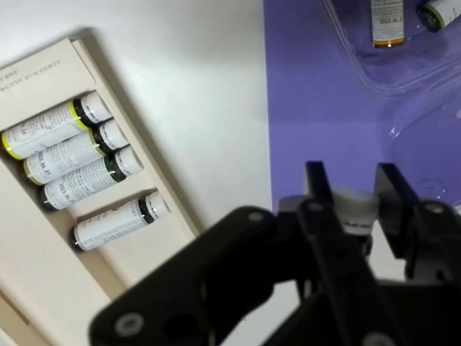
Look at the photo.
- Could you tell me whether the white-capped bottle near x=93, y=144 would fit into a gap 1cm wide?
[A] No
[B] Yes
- A
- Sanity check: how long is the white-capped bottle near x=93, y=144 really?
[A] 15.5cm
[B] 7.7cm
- B
